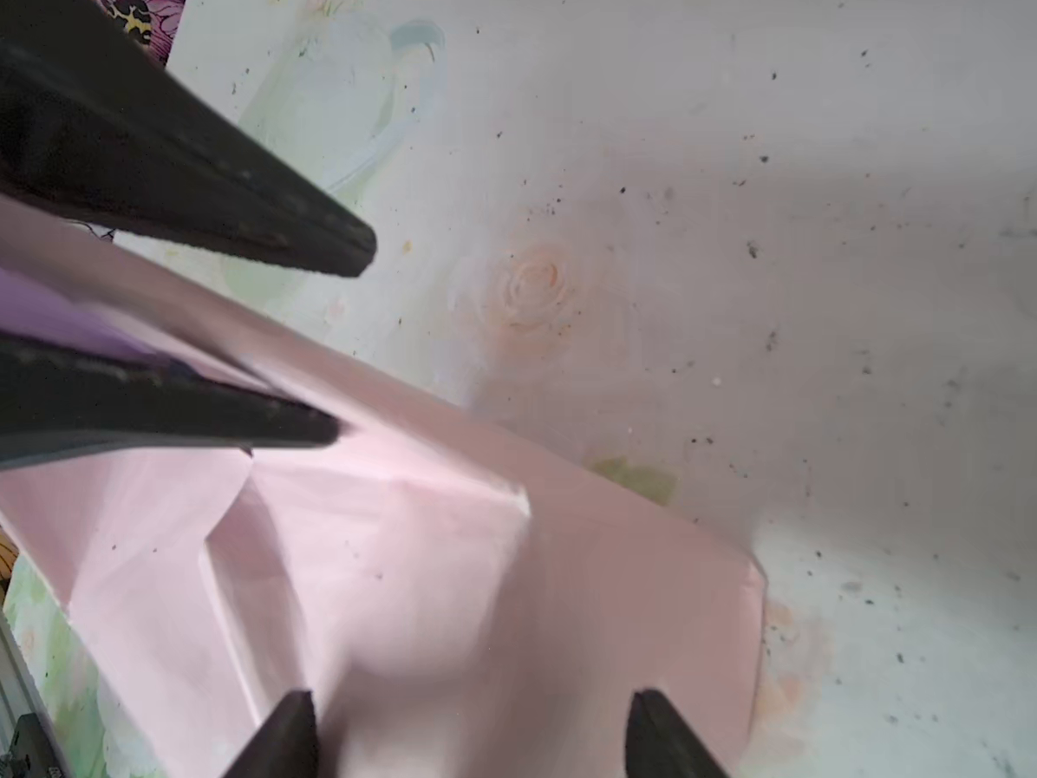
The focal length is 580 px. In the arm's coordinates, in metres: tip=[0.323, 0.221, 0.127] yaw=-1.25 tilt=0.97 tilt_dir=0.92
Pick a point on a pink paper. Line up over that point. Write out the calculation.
Pink paper: at (416, 571)
Spot straight below the gripper: (466, 725)
Gap right in the picture ≈ 0.003 m
Gap up in the picture ≈ 0.023 m
Picture right, in the arm's axes = (cos(yaw), sin(yaw)) = (cos(-1.25), sin(-1.25)) = (0.315, -0.949)
Picture up, in the arm's axes = (-sin(yaw), cos(yaw)) = (0.949, 0.315)
Move = gap right * picture right + gap up * picture up = 0.003 * (0.315, -0.949) + 0.023 * (0.949, 0.315) = (0.023, 0.004) m
Target = tip + move = (0.323, 0.221) + (0.023, 0.004) = (0.346, 0.225) m
Distance to move = sqrt(0.023^2 + 0.004^2) = 0.023 m
Lined up before moving (within 0.02 m)? 0.023 >= 0.02, so no
